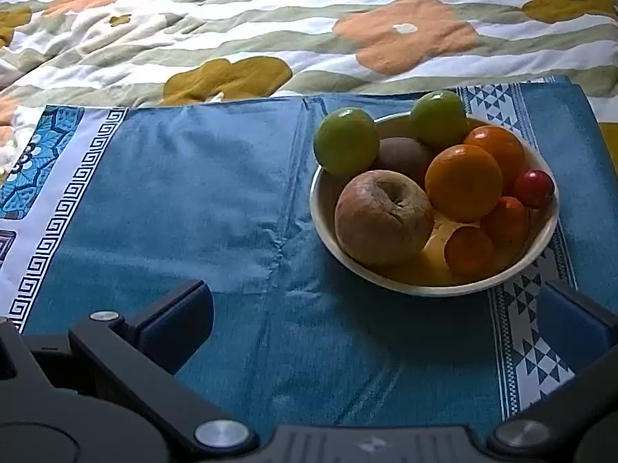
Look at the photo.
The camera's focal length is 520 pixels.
**Question:** Looking from the camera, should the label 'the kiwi is on the right of the red tomato at 534,187' be rejected?
**Answer:** Yes.

**Question:** Which side should I shove the blue patterned cloth at 199,209 from, left or right, so it slides out of the frame across the closer side edge?
**Answer:** Right.

**Question:** If something struck the kiwi on its left as seen in the photo, would the kiwi move toward the edge or the middle of the frame?
**Answer:** The edge.

**Question:** Moving the blue patterned cloth at 199,209 away from the photo's centre by pushing: which side is the pusher on, left or right?
**Answer:** Right.

